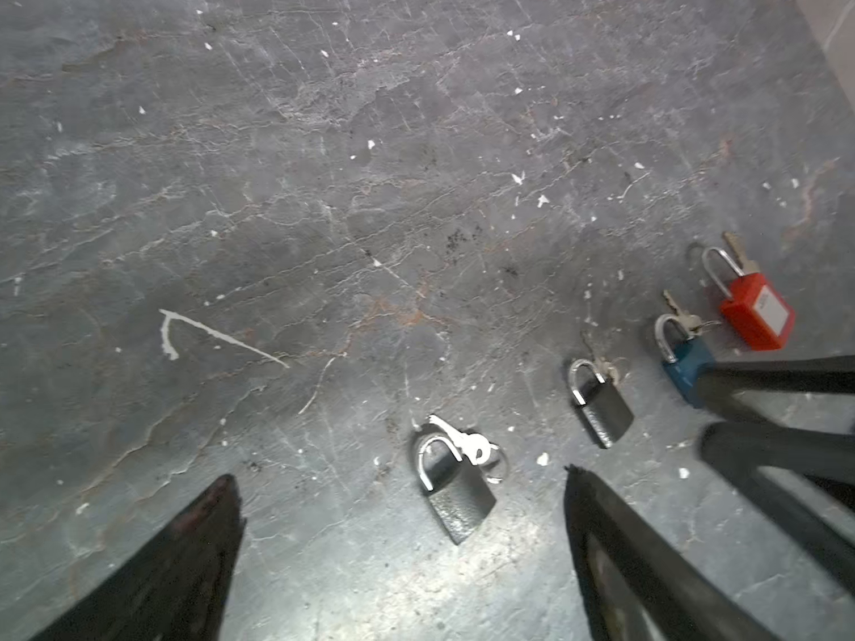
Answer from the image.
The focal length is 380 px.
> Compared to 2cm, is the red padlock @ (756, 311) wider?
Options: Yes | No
Yes
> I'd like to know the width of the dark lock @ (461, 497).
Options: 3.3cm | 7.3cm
3.3cm
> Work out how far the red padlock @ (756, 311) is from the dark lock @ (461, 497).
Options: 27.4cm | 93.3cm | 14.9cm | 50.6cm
27.4cm
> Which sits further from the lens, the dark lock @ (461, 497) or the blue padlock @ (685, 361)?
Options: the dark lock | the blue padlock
the blue padlock
